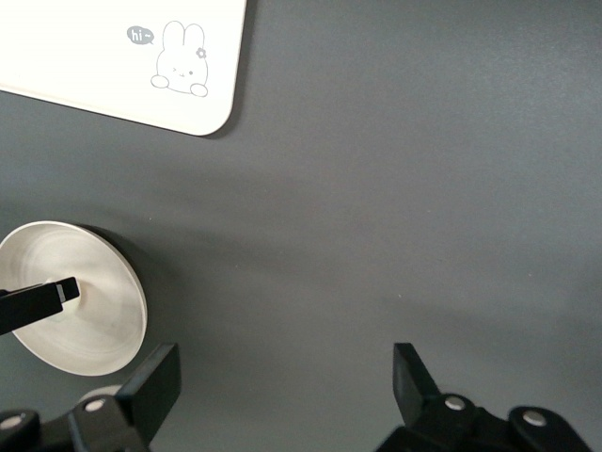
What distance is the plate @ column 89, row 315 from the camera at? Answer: 44.7 cm.
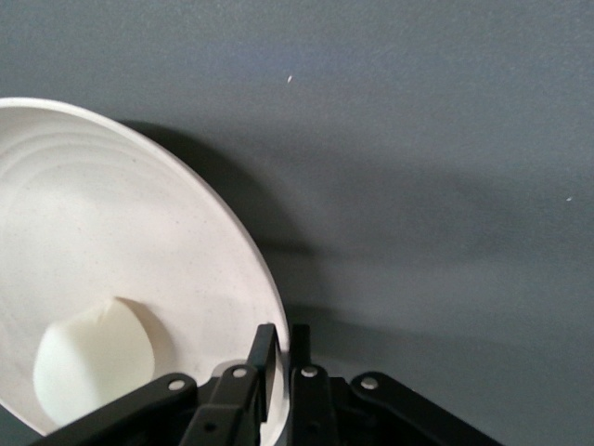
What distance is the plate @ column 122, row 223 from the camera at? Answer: 16.3 cm.
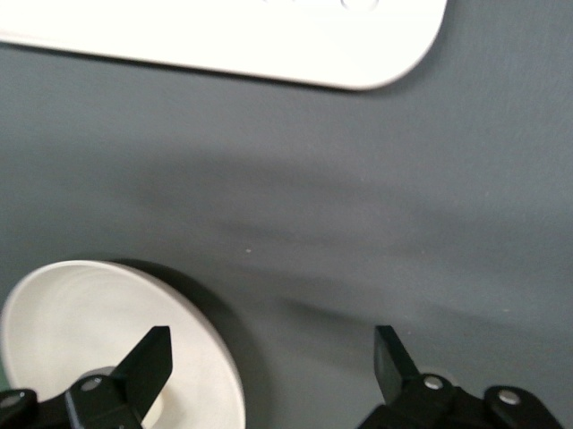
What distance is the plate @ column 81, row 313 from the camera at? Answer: 26.5 cm.
